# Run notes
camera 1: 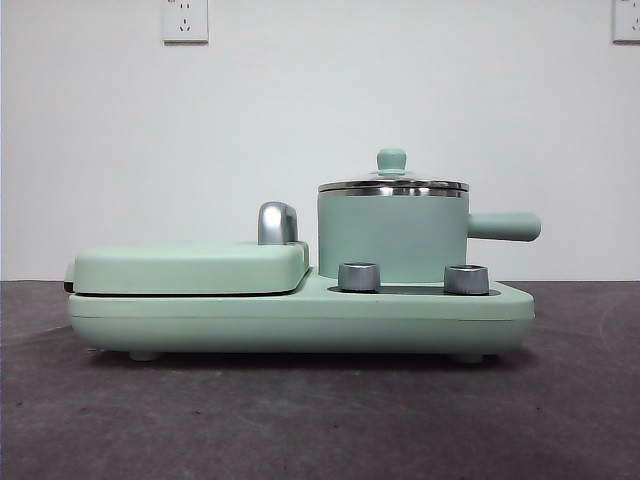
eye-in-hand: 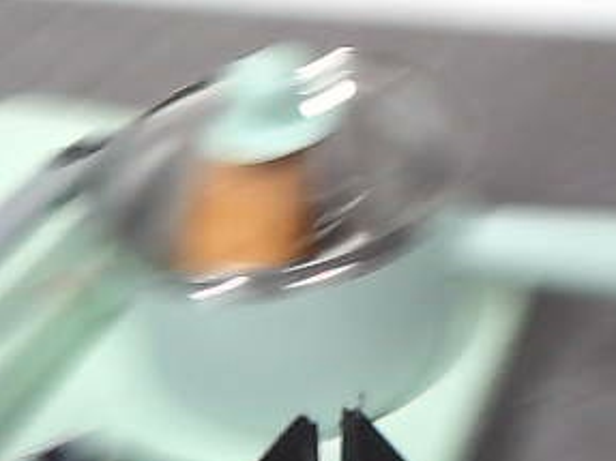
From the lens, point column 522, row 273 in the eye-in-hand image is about 39 cm away.
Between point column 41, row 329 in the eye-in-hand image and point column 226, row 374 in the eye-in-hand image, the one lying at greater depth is point column 41, row 329 in the eye-in-hand image.
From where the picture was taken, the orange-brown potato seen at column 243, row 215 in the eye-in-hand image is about 39 cm away.
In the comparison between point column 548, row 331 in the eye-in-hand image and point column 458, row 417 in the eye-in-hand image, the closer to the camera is point column 458, row 417 in the eye-in-hand image.
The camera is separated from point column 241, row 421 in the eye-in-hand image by 39 cm.
